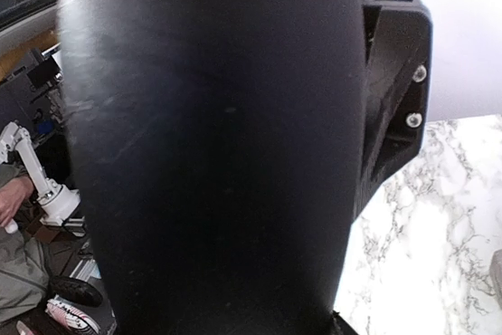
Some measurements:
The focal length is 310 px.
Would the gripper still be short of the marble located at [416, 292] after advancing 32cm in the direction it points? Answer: No.
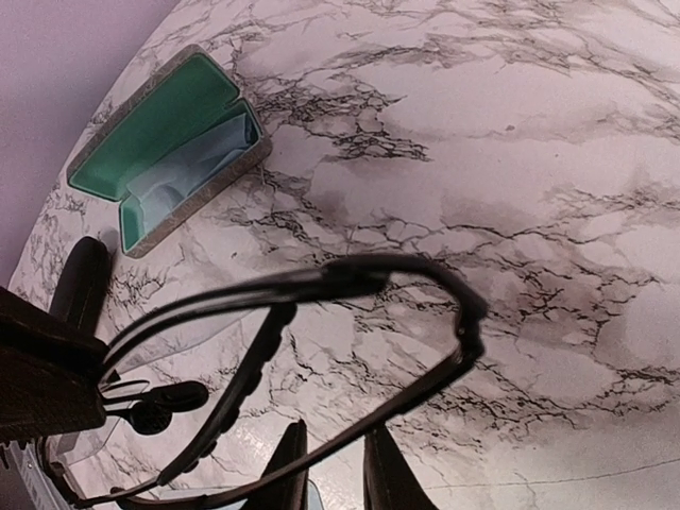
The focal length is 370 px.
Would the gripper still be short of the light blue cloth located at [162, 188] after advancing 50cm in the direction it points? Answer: No.
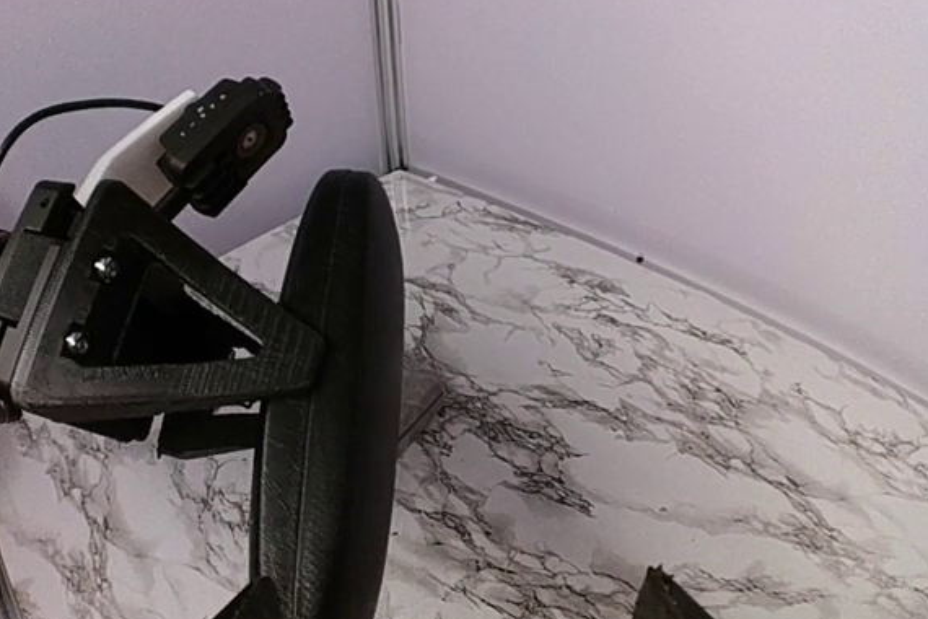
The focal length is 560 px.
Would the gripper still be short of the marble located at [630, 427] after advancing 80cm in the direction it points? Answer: No.
